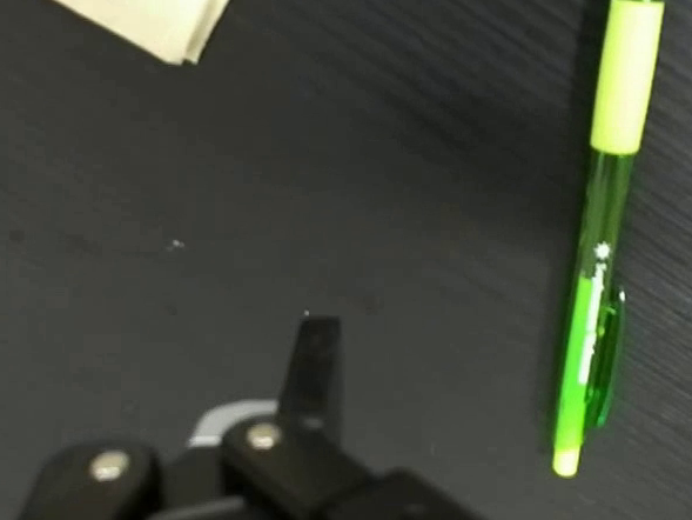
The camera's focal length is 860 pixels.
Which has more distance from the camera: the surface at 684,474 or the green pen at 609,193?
Probably the surface at 684,474.

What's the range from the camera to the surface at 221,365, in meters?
It's roughly 0.233 meters from the lens.

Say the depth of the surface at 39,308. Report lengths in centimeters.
About 23.3 centimeters from the camera.

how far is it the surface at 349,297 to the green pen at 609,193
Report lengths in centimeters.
I get 6.9 centimeters.

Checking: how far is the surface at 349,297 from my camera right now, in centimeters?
Maybe 21.8 centimeters.

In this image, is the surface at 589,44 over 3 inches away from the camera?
yes

